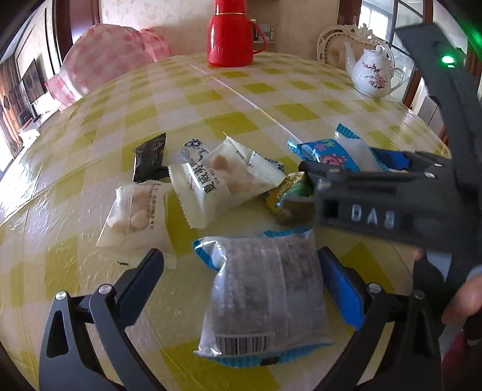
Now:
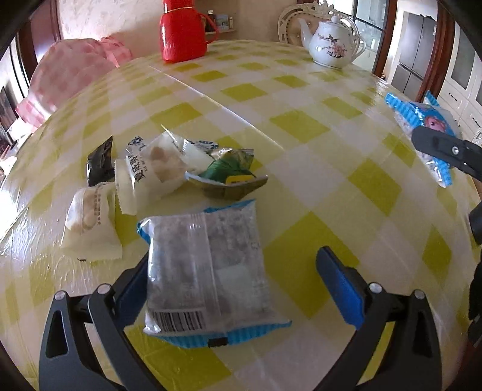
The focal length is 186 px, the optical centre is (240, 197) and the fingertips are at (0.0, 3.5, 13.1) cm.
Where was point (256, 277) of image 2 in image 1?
[318, 304]
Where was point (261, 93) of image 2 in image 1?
[313, 115]
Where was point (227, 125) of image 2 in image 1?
[285, 144]
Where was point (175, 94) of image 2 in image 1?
[226, 100]
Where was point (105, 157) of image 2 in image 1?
[158, 154]
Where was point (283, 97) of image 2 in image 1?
[333, 123]
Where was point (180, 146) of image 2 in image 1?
[247, 158]
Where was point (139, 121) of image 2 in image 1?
[191, 121]
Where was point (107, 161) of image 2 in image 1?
[160, 158]
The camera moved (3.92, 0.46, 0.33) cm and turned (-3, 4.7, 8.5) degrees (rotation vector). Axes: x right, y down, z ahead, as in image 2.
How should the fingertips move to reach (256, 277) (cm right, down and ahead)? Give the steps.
Same point in image 1: (318, 304)
Lens distortion: too large to triangulate
Depth by eye ≈ 8.2 cm
Right of the camera ≈ 0.8 cm
Down from the camera ≈ 3.8 cm
Offset = (right, down, depth) − fingertips = (0.8, 3.8, 8.2) − (0.0, 3.5, 13.1) = (0.8, 0.3, -4.9) cm
If I closed now, would that point be between the fingertips? maybe
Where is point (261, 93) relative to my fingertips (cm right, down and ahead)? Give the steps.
Same point in image 1: (313, 115)
Lens distortion: too large to triangulate
Depth by eye ≈ 24.5 cm
Right of the camera ≈ 3.2 cm
Down from the camera ≈ -15.6 cm
Offset = (right, down, depth) − fingertips = (3.2, -15.6, 24.5) − (0.0, 3.5, 13.1) = (3.2, -19.1, 11.4) cm
If I closed now, would that point be between the fingertips? no
